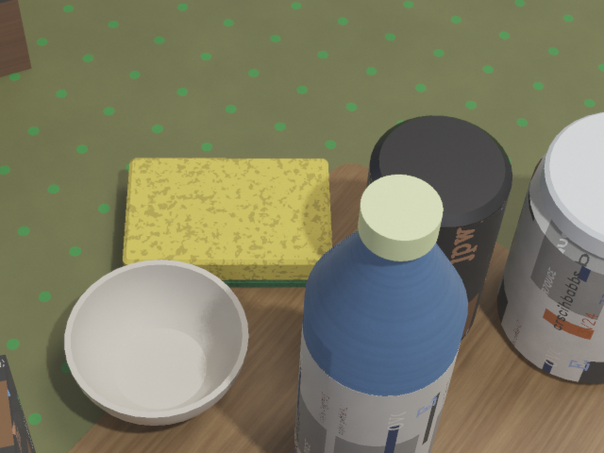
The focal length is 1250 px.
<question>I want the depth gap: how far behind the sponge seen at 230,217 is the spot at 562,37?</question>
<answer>The spot at 562,37 sits 12.6 cm further back.</answer>
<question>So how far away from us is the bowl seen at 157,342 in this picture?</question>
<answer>Depth: 64.7 cm.</answer>
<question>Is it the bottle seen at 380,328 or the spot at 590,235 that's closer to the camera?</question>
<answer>It looks like the bottle seen at 380,328 is nearer.</answer>
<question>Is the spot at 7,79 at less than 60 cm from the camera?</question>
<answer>no</answer>
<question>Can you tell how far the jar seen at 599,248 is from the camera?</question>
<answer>I'd estimate 55.8 cm.</answer>
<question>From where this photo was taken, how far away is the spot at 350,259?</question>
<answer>47.4 cm.</answer>
